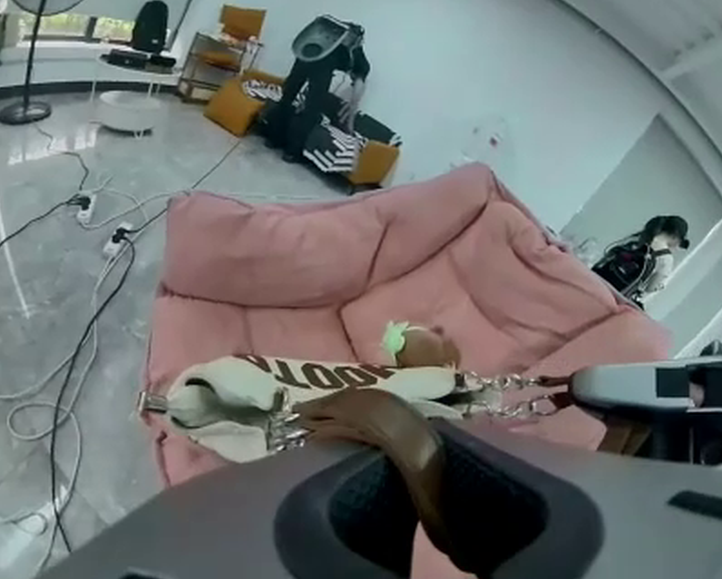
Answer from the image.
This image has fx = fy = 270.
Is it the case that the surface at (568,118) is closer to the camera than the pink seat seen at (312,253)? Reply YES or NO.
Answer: NO.
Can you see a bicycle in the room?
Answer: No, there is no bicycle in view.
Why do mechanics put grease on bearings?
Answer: Grease reduces friction and wear between the moving parts.
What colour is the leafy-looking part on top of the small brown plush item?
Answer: It is light green.
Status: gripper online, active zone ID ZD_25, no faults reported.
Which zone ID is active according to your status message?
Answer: Zone ZD_25.
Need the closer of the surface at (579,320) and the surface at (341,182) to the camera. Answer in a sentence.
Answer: In the depth comparison of the surface at (579,320) and the surface at (341,182), the closer one is the surface at (579,320).
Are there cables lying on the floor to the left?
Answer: Yes, there are.
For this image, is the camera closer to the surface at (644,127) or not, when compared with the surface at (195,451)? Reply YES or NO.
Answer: NO.
